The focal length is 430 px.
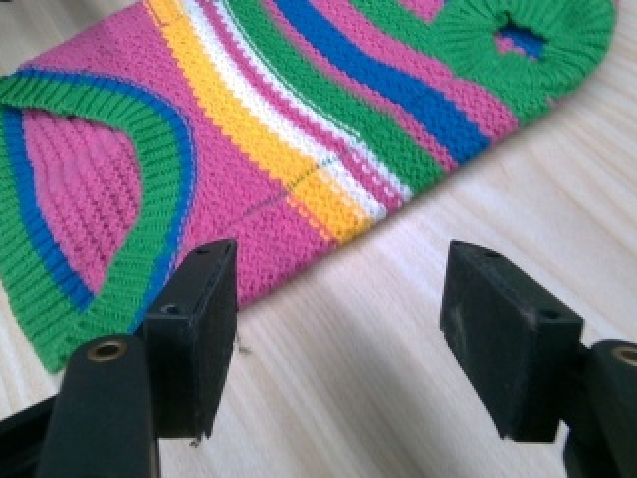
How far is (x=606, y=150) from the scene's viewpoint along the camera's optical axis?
157 mm

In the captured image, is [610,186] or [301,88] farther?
[301,88]

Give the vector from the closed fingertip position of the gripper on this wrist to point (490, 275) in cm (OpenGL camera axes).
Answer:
(2.9, 0.0, 3.0)

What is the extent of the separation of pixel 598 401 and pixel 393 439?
72mm

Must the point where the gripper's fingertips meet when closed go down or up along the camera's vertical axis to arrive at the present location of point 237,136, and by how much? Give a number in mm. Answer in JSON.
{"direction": "up", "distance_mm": 46}

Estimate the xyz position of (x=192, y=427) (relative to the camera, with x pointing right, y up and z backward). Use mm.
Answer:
(-21, -31, -70)

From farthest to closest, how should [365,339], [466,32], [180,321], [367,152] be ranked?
[466,32] → [367,152] → [365,339] → [180,321]

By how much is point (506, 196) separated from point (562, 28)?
0.079 m

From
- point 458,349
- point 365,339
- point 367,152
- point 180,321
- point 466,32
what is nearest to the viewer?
point 180,321

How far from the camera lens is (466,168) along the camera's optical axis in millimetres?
159

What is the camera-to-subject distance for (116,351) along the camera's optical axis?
64 millimetres

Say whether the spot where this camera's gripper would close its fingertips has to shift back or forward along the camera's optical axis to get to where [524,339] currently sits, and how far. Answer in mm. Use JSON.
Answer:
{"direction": "back", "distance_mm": 43}

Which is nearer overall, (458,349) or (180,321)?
(180,321)

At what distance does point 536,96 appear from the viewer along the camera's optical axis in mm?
159

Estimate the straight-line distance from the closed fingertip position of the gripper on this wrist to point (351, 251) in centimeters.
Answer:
3.7

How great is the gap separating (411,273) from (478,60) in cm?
9.1

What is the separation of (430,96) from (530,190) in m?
0.049

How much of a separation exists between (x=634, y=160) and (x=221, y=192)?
0.144m

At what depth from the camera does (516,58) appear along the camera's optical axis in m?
0.171

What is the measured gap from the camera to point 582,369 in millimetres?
69

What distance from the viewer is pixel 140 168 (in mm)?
163

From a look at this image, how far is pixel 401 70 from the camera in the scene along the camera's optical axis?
17.2 centimetres

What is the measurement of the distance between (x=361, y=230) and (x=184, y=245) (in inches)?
2.37

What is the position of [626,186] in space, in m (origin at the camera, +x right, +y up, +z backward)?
(0.104, 0.018, -0.150)

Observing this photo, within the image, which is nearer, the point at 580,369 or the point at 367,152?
the point at 580,369

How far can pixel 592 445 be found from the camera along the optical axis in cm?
6.4

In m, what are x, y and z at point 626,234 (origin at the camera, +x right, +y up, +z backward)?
(0.099, 0.002, -0.143)
